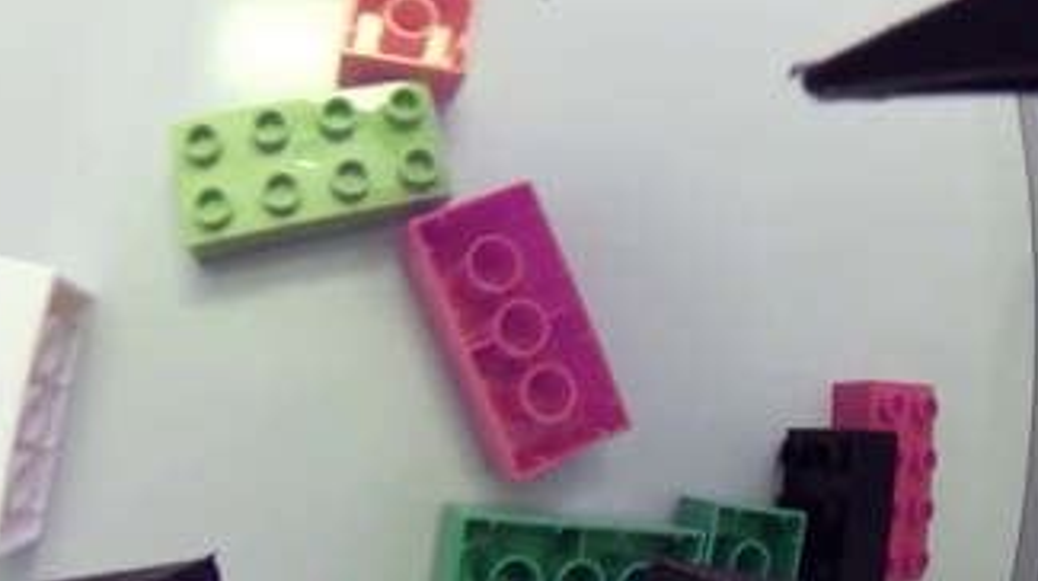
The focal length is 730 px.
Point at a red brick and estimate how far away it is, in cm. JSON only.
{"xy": [519, 327], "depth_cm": 16.6}
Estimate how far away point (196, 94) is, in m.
0.173
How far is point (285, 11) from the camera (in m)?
0.178
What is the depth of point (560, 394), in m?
0.165
